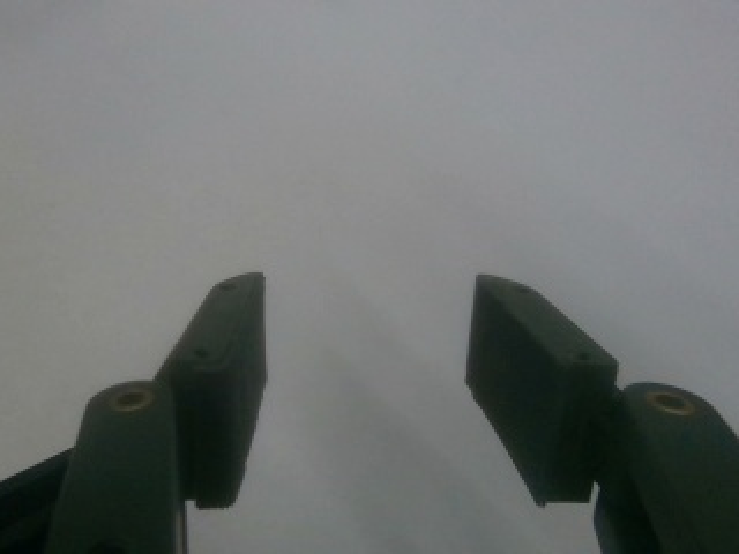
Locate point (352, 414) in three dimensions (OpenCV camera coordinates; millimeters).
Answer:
(-6, 42, 153)

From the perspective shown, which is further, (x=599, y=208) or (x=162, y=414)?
(x=599, y=208)

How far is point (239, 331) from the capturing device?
0.08 metres

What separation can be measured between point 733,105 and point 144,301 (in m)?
0.25

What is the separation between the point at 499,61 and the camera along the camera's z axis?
232 millimetres

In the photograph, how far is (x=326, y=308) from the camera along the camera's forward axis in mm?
169

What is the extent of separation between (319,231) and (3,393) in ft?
0.38

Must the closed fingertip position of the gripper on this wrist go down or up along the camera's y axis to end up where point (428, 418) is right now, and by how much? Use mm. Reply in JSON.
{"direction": "down", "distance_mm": 36}

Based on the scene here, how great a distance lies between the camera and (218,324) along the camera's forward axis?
7.9 cm

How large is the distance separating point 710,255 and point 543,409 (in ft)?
0.49

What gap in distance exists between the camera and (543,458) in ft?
0.25

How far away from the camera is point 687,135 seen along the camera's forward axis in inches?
8.52

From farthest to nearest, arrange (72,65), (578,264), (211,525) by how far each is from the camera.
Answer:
1. (72,65)
2. (578,264)
3. (211,525)

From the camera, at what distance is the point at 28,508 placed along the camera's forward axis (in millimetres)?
57

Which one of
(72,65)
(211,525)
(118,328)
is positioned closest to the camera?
(211,525)

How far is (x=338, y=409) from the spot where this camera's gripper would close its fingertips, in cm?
5.3

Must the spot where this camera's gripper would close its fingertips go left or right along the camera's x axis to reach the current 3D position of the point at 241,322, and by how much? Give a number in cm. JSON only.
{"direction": "left", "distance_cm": 1.9}

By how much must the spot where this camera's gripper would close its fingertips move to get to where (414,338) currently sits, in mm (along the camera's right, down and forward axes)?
(16, 13, 53)

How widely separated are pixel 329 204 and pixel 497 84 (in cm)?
9.8

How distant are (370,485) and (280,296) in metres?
0.07

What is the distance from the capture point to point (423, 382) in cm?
15.9

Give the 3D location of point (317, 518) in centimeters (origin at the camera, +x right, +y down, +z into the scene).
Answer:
(-1.5, 6.7, 13.8)

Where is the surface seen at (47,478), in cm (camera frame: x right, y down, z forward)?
(-4.1, 2.6, 5.9)

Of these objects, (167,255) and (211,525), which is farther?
(167,255)

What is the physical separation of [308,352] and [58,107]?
0.16 metres

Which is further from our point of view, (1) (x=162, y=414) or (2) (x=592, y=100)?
(2) (x=592, y=100)

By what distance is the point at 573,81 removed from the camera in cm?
22.8
